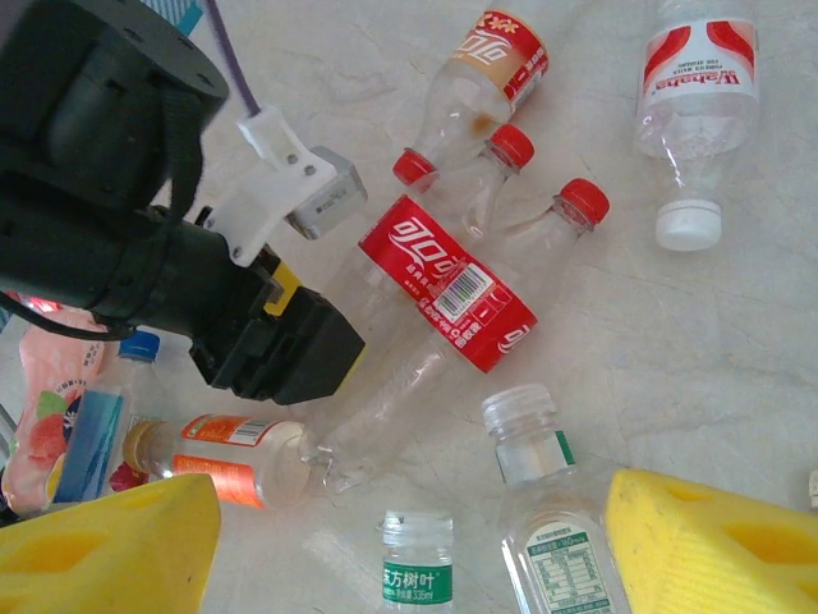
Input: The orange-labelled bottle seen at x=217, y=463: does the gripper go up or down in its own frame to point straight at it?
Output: Shift down.
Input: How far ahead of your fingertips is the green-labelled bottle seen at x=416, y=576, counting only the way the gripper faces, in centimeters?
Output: Something like 11.1 cm.
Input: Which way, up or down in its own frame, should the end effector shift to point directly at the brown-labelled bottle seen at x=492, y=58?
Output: The gripper should go up.
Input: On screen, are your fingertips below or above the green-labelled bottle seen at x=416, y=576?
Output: The fingertips appear above the green-labelled bottle seen at x=416, y=576 in the 2D image.
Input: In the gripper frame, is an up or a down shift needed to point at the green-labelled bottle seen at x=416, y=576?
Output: The gripper should go down.
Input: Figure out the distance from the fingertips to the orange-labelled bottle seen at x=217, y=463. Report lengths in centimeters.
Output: The orange-labelled bottle seen at x=217, y=463 is 26.9 cm away.
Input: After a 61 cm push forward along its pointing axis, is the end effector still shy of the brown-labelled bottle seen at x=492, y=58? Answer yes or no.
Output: no
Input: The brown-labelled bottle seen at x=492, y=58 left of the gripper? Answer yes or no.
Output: no
